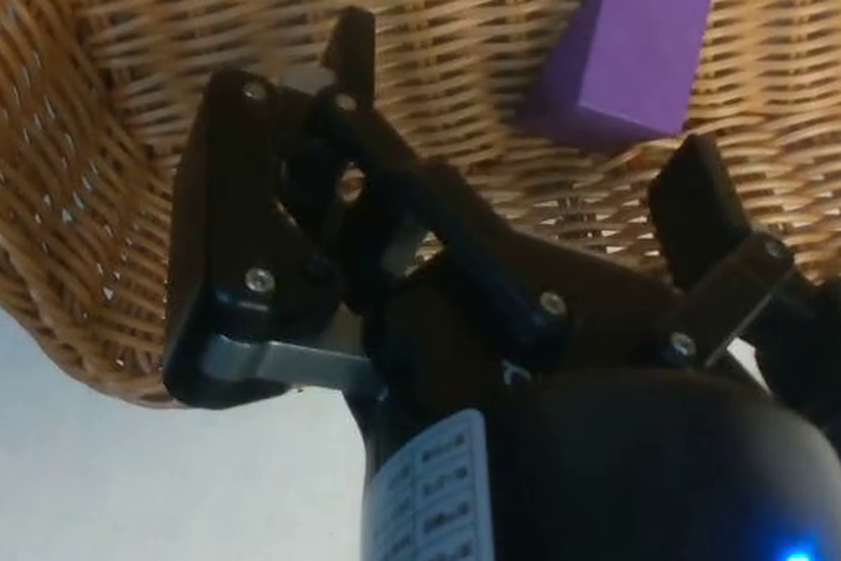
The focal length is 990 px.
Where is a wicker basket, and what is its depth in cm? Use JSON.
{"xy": [46, 161], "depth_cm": 25.1}
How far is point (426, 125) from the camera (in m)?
0.280
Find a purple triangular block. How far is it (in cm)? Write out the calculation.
Position in the image: (625, 46)
Edges: (563, 29), (692, 79)
Apparent span = √((692 - 563)² + (79 - 29)²) = 138 px
Physical span ≈ 3.5 cm
Depth = focal length × physical span / apparent span = 990 × 3.5 / 138 = 25.1 cm
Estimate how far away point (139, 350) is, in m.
0.276
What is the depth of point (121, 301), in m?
0.274
